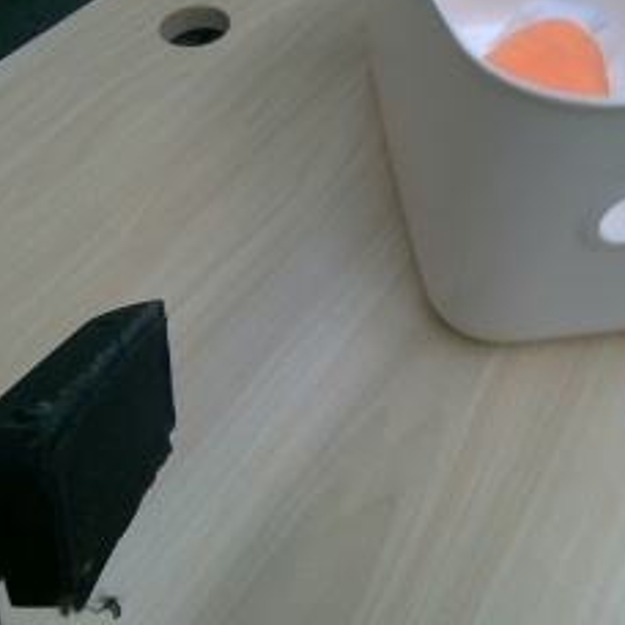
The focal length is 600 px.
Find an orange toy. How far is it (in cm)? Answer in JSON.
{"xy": [549, 56], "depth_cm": 31.2}
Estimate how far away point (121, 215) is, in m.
0.323
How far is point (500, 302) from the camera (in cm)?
24.3
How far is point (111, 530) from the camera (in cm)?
7.7
